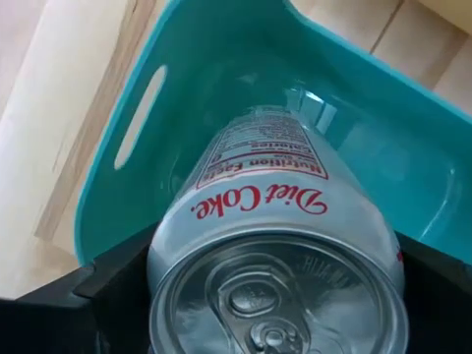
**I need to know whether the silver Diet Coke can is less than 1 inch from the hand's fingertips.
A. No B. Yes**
A. No

